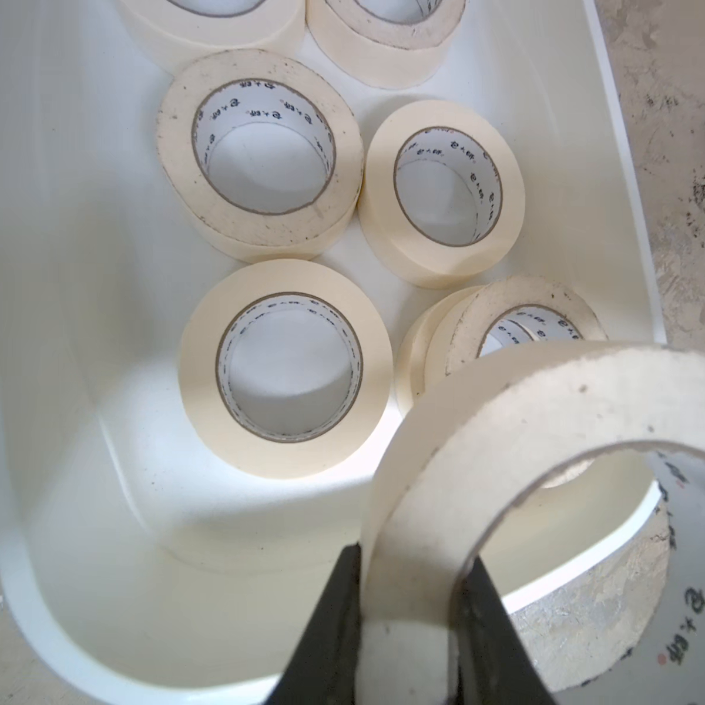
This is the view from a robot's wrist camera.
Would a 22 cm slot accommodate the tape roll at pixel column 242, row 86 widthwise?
yes
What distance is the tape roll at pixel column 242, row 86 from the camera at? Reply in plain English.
The distance from the camera to the tape roll at pixel column 242, row 86 is 23.8 cm.
